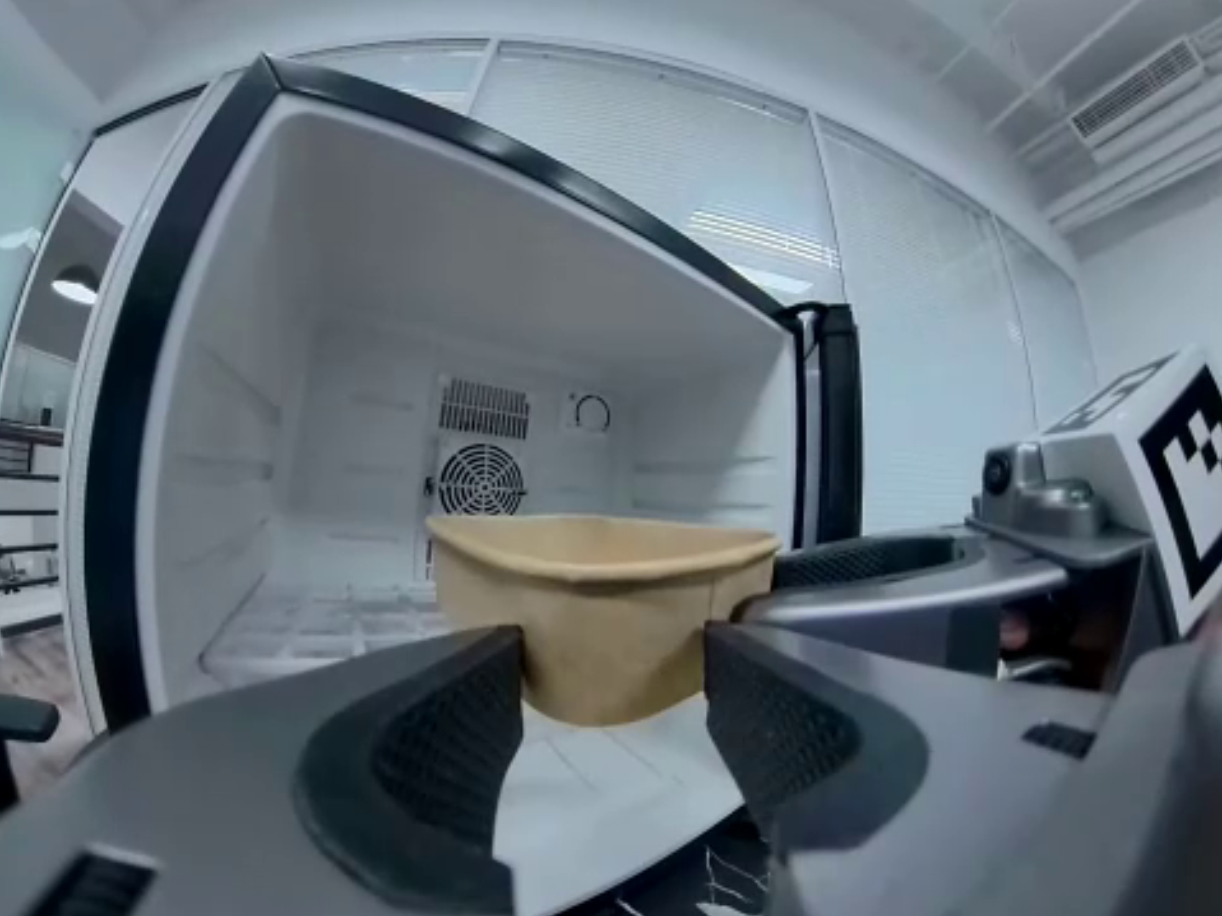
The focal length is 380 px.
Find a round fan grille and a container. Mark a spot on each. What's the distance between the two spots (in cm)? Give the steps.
Round fan grille: pixel (483, 480), depth ~ 34.7 cm
Container: pixel (613, 603), depth ~ 8.9 cm
Difference in the image plane ~ 11.7 cm
Depth difference = 34.7 - 8.9 = 25.8 cm
Distance = sqrt(difference in the image plane**2 + depth difference**2) = sqrt(11.7**2 + 25.8**2) = 28.3 cm
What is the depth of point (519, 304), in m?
0.28
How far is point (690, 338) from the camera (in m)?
0.32
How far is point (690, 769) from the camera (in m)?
0.30
